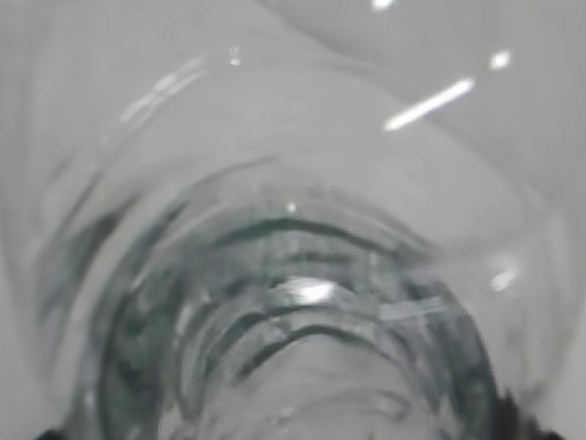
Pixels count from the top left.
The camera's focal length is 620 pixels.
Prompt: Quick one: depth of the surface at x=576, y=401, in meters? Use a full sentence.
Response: Measured from the camera, the surface at x=576, y=401 is 0.32 meters away.

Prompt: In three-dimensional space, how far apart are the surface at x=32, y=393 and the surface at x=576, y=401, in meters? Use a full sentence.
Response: The direct distance between the surface at x=32, y=393 and the surface at x=576, y=401 works out to 0.26 meters.

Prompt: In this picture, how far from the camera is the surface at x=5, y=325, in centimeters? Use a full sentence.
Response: Relative to the camera, the surface at x=5, y=325 sits at a depth of 21 centimeters.

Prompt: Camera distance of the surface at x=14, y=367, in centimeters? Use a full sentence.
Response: From the lens, the surface at x=14, y=367 is about 20 centimeters away.

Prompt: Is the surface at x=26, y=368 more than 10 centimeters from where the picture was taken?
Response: Yes.

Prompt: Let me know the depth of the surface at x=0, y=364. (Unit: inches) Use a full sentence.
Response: The surface at x=0, y=364 appears at a camera distance of 8 inches.

